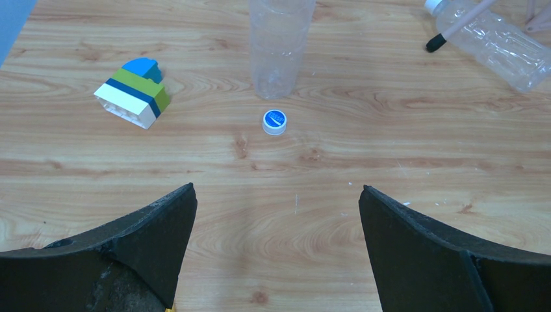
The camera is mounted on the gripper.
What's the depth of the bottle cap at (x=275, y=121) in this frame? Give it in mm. About 350 mm.
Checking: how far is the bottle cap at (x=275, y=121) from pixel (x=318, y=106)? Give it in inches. Around 2.8 in, point to point.
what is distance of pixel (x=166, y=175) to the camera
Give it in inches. Somewhere near 12.7 in.
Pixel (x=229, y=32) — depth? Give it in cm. Somewhere near 43.4 cm.
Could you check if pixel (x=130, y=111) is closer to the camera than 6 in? No
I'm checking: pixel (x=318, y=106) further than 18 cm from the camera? Yes
